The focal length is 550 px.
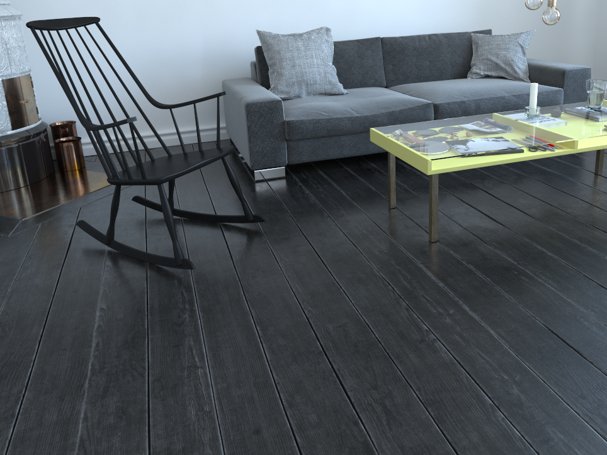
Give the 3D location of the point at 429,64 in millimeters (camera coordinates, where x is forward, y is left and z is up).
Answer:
(4042, -949, 1220)

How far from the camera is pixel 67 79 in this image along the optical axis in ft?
12.6

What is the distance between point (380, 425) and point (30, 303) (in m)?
1.39

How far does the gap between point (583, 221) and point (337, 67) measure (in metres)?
2.04

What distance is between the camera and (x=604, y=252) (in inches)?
87.9

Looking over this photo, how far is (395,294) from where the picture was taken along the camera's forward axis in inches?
79.8

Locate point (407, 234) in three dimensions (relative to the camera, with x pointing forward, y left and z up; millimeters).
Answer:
(2488, -461, -29)

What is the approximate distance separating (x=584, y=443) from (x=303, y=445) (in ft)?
2.17

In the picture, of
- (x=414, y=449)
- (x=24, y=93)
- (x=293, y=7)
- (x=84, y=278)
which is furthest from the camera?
(x=293, y=7)

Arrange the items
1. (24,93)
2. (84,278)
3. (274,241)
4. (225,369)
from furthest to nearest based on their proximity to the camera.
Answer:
(24,93), (274,241), (84,278), (225,369)

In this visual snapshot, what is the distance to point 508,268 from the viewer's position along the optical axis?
215 cm

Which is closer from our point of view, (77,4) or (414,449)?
(414,449)

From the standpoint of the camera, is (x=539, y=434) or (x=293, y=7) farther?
(x=293, y=7)

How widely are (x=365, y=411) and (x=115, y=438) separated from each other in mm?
638

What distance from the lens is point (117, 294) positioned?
2.15 meters

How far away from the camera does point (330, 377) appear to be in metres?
1.64

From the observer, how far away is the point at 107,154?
2286mm

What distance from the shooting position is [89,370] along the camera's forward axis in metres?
1.74

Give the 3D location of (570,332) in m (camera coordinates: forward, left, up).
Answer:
(1.76, -0.82, -0.32)

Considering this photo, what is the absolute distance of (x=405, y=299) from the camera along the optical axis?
199 centimetres

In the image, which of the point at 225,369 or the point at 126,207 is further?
the point at 126,207

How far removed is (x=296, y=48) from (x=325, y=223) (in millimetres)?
1480

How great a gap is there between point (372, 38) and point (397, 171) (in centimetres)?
122
